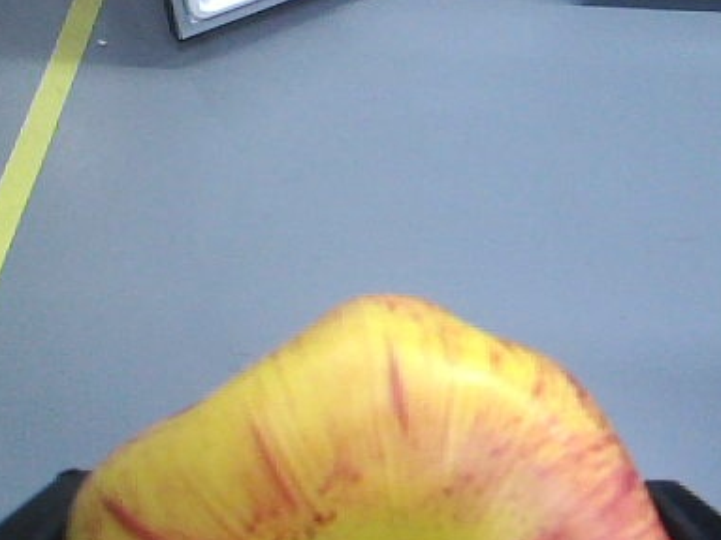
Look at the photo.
Question: Quick one: the spot at pixel (49, 349) or the spot at pixel (315, 145), which is farther out from the camera?
(A) the spot at pixel (49, 349)
(B) the spot at pixel (315, 145)
Answer: (B)

Question: Does the gap between the lens and the spot at pixel (93, 228) exceed 80 cm?
(A) No
(B) Yes
Answer: (B)

Question: Tell me the distance from the camera to the spot at pixel (209, 324).
(A) 221 cm
(B) 132 cm
Answer: (B)

Question: How much distance separates the camera from the spot at pixel (599, 365)?
(A) 186 cm
(B) 126 cm
Answer: (B)

Question: At what distance from the camera does the spot at pixel (17, 147) appear?
(A) 154 cm
(B) 84 cm
Answer: (A)

Question: What depth would a depth sensor at the camera report for the spot at pixel (439, 292)?
(A) 289 cm
(B) 618 cm
(C) 135 cm
Answer: (C)

